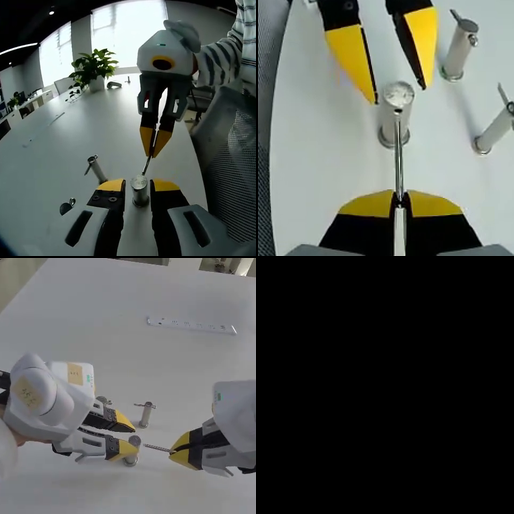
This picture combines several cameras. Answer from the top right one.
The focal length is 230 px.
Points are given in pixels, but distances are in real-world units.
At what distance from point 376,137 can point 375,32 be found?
0.436 feet

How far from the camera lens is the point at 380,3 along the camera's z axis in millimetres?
281

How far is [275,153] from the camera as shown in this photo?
0.18m

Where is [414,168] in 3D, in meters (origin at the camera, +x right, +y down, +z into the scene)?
(0.023, 0.033, 0.181)

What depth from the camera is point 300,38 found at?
0.24 metres

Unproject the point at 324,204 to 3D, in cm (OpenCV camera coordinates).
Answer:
(-4.7, 6.1, 16.6)

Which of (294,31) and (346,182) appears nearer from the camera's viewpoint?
(346,182)

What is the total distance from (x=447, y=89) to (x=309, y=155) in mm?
143

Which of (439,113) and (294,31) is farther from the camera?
(294,31)

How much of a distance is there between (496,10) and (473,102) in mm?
194

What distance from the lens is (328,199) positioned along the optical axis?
16.8 cm

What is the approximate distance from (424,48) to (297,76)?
0.15m

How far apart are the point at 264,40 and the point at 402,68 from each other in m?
0.18

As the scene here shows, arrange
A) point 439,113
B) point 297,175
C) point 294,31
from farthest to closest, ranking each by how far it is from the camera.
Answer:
point 294,31 → point 439,113 → point 297,175

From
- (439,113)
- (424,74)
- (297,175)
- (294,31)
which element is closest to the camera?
(424,74)

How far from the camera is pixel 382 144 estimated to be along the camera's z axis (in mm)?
190

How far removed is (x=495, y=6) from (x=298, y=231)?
387 mm

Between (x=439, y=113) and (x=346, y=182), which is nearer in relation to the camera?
(x=346, y=182)

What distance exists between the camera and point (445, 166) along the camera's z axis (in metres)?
0.18

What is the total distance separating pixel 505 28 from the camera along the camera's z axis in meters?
0.27

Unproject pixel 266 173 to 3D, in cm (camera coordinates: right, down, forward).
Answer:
(-12.2, 5.1, 20.8)

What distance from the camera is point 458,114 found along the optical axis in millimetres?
205

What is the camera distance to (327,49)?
0.780 feet
